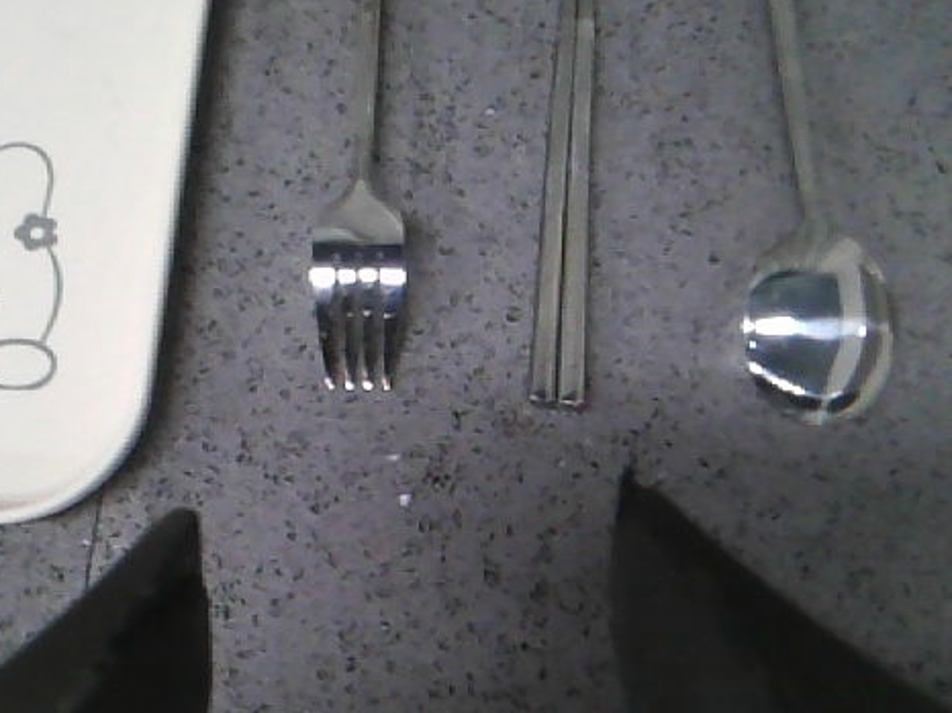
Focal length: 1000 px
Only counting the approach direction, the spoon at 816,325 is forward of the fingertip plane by 14.0 centimeters.
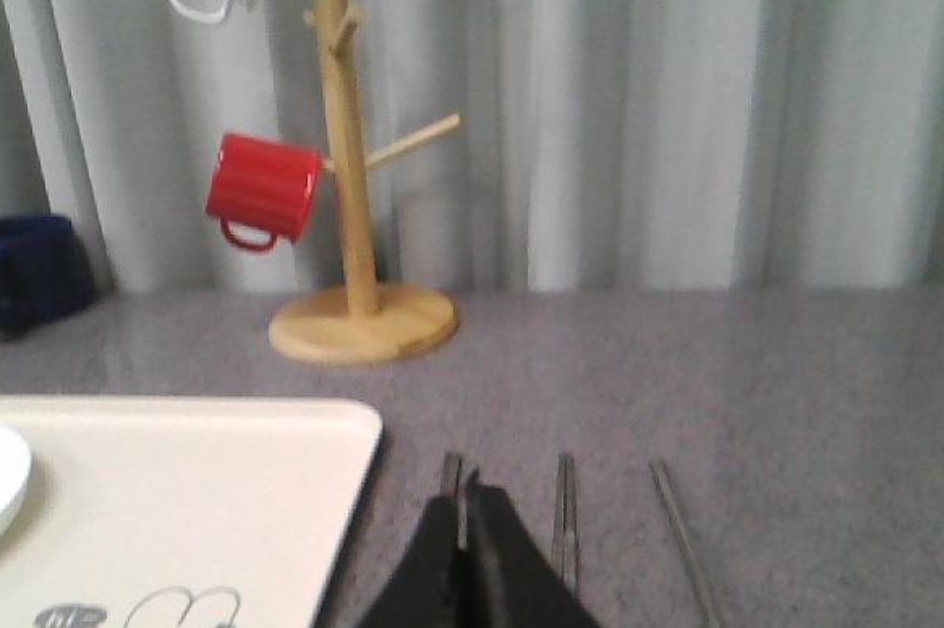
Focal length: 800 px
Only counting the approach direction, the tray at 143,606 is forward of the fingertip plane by 19.6 centimeters.
